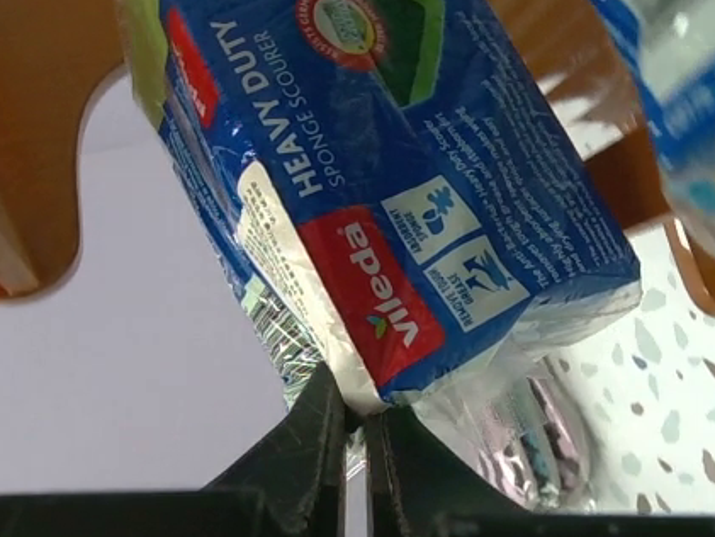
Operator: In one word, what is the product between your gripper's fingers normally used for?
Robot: Cleaning
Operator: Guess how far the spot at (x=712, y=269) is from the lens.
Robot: About 27.6 centimetres.
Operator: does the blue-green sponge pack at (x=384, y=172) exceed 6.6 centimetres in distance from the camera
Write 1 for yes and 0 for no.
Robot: 1
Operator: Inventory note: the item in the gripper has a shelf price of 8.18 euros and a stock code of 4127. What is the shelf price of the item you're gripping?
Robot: The shelf price of the item is 8.18 euros.
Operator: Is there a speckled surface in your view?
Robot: Yes, at the lower right
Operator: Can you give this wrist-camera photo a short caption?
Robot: Gripper holding a packaged sponge scourer
